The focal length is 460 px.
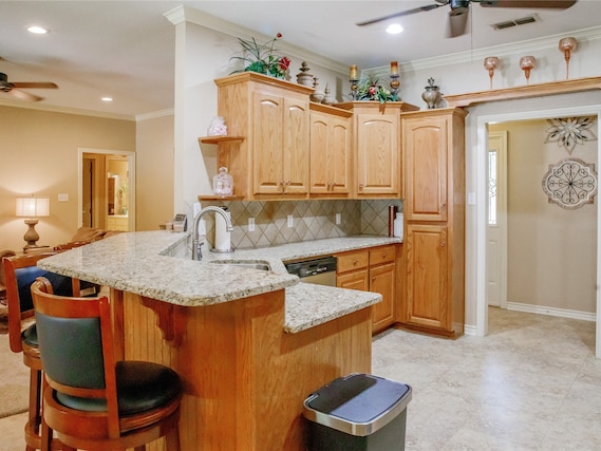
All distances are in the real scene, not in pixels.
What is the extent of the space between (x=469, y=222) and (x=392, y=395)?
3.48 m

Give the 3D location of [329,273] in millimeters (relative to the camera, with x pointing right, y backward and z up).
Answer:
(245, -3969, -412)

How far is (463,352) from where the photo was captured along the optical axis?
4190 mm

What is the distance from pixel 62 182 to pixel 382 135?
541 cm

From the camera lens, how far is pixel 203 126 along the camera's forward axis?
3.63m

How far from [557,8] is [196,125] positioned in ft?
8.35

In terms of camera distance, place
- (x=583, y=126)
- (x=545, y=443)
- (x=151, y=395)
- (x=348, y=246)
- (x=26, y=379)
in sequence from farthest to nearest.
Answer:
(x=583, y=126), (x=348, y=246), (x=26, y=379), (x=545, y=443), (x=151, y=395)

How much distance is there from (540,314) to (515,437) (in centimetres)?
337

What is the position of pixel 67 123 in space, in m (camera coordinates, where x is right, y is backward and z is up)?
(-3.85, -7.40, 1.69)

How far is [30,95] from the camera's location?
5.12 meters

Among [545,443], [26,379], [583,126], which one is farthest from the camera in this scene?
[583,126]

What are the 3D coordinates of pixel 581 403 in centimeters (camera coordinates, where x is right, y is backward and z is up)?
(189, -313, -120)

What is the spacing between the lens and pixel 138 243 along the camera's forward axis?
8.55 feet

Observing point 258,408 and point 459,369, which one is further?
point 459,369

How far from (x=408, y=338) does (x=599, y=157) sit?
235 cm

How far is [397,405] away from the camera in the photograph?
1.53 meters

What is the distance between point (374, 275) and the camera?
14.8ft

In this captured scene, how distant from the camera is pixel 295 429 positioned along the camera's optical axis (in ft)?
5.16

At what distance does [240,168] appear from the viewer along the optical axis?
3.58 m

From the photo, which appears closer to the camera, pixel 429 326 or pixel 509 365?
pixel 509 365

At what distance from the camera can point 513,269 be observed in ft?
19.2

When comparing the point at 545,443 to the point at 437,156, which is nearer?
the point at 545,443

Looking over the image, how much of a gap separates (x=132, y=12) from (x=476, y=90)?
131 inches
